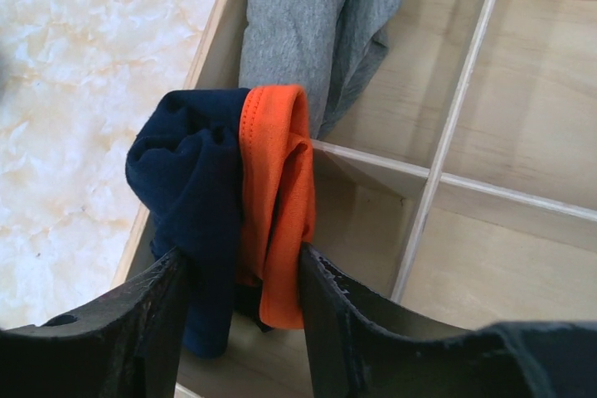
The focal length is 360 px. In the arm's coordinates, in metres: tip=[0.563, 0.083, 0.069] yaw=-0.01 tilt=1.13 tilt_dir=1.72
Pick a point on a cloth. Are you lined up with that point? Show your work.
Cloth: at (314, 41)
Where the gripper would land if lowered vertically: (245, 250)
Error right in the picture: about 0.034 m
Error up in the picture: about 0.080 m
Picture right, in the arm's axes = (cos(yaw), sin(yaw)) = (cos(-0.01), sin(-0.01)) = (1.000, -0.010)
Picture up, in the arm's axes = (-sin(yaw), cos(yaw)) = (0.010, 1.000)
Move = error right * picture right + error up * picture up = 0.034 * (1.000, -0.010) + 0.080 * (0.010, 1.000) = (0.035, 0.080) m
New position = tip + move = (0.563, 0.083) + (0.035, 0.080) = (0.598, 0.163) m
Distance to move = sqrt(0.035^2 + 0.080^2) = 0.087 m
Lined up (within 0.02 m)? 0.087 >= 0.02, so no
